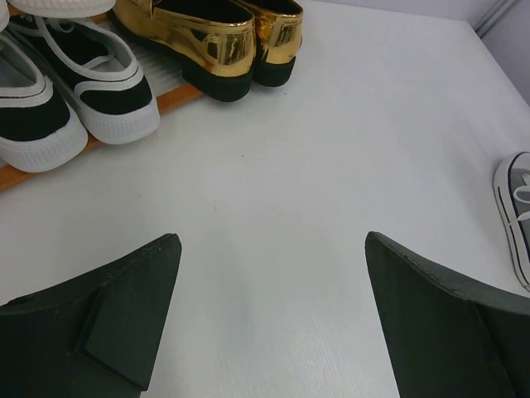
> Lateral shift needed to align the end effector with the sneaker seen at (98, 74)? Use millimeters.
157 millimeters left or so.
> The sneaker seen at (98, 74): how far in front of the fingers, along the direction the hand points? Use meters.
The sneaker seen at (98, 74) is 0.190 meters ahead.
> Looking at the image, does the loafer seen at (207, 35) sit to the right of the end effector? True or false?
False
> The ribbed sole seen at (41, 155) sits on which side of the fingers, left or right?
From what I can see, left.
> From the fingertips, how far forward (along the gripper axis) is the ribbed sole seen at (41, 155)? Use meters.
Still 0.137 meters.
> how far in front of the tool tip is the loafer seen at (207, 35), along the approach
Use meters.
Something like 0.294 meters.
